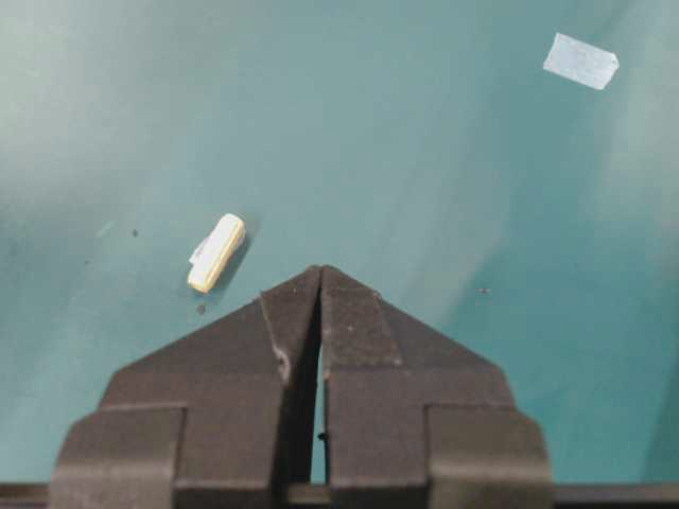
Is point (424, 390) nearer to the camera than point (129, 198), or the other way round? Point (424, 390)
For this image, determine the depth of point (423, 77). 234 millimeters
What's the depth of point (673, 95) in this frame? 253 millimeters
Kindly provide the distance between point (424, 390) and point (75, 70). 174 millimeters
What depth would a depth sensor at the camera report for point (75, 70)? 210 millimeters
